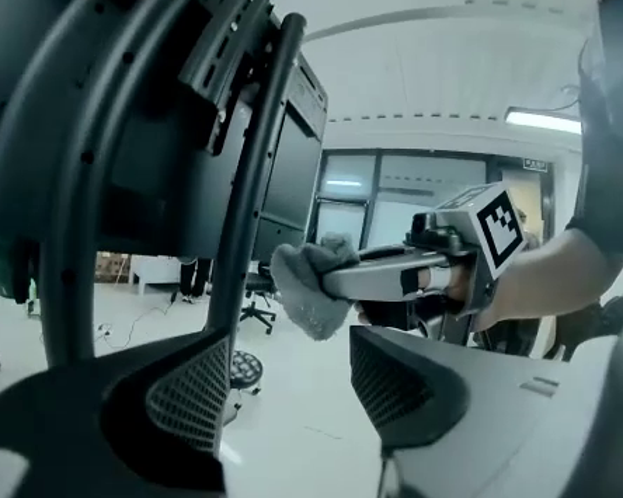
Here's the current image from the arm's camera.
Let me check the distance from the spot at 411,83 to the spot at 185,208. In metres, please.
2.691 metres
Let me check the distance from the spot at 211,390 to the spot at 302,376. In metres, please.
1.790 metres
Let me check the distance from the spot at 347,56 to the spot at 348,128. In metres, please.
1.344 metres
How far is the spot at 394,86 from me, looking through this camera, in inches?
Somewhere near 77.4 inches.
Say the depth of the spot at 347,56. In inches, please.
I'd say 64.8 inches.
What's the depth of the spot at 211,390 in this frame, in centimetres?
It's about 7.4 centimetres away.
